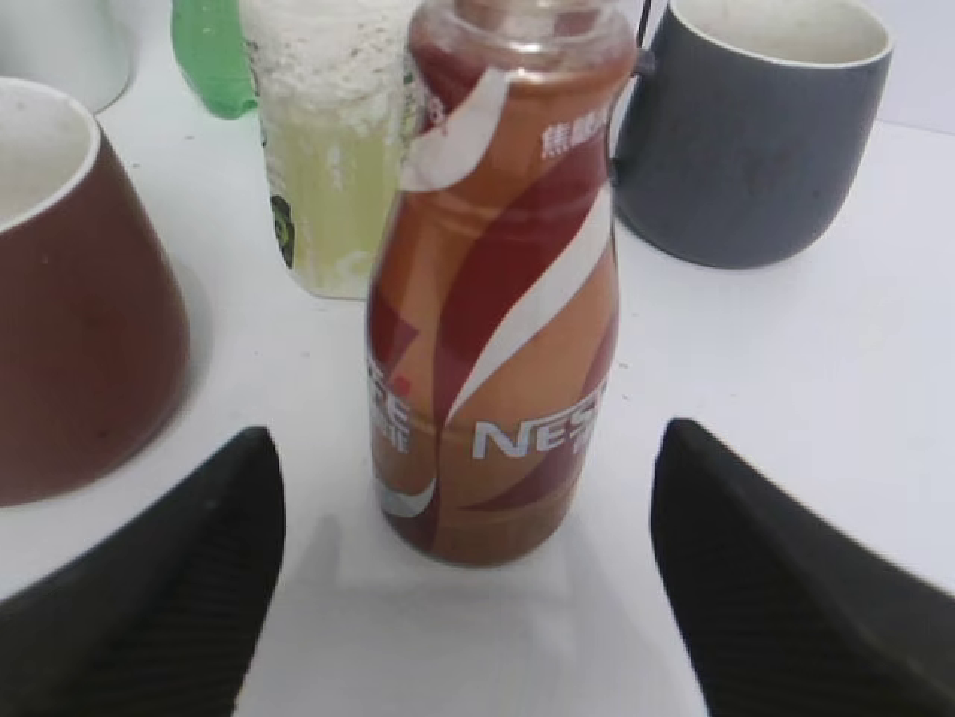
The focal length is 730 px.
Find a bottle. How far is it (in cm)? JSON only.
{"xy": [493, 330], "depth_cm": 13.5}
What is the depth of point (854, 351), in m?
0.258
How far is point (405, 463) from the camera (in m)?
0.164
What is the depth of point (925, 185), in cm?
33.7
